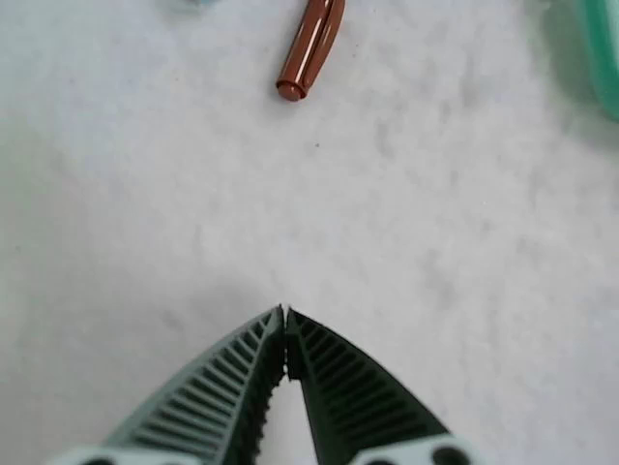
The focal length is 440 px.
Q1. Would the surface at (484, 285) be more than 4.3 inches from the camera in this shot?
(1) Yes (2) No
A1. 1

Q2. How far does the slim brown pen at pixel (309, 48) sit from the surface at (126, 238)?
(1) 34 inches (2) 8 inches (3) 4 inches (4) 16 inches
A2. 3

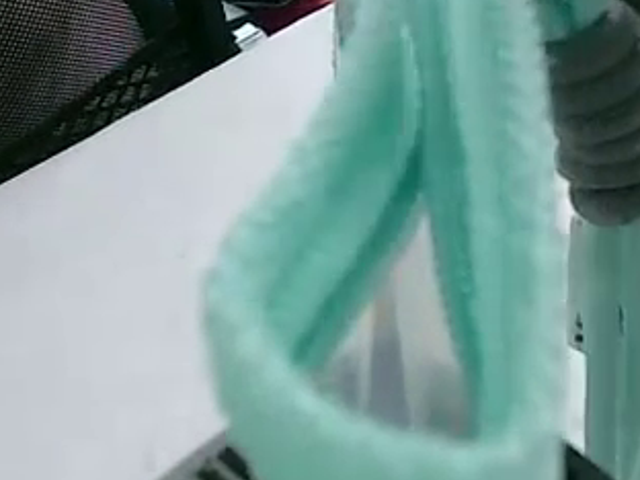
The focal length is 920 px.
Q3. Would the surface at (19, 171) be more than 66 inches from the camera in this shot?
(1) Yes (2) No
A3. 2

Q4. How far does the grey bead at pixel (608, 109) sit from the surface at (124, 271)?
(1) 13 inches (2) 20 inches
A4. 1

